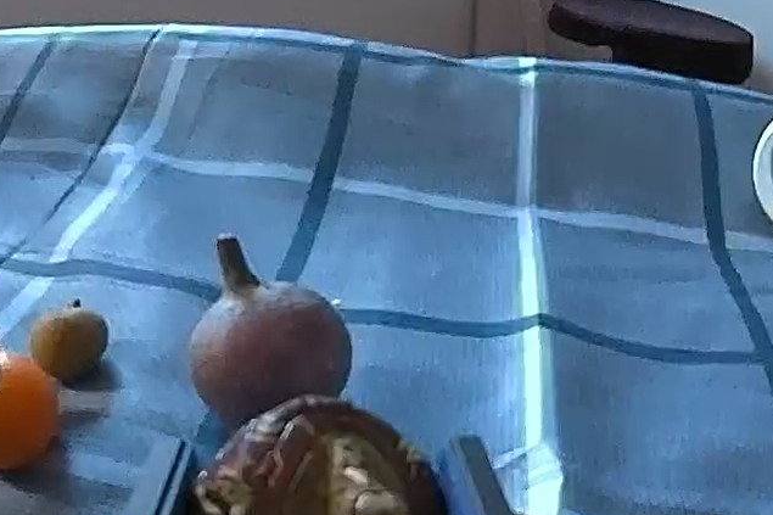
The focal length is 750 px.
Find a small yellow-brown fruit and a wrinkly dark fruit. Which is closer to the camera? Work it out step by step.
Small yellow-brown fruit: pixel (73, 339), depth ≈ 24.6 cm
Wrinkly dark fruit: pixel (317, 514), depth ≈ 10.0 cm
Depths: 10.0 < 24.6
Answer: wrinkly dark fruit
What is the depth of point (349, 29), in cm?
196.9
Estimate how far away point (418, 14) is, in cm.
216.8
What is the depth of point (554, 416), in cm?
22.3
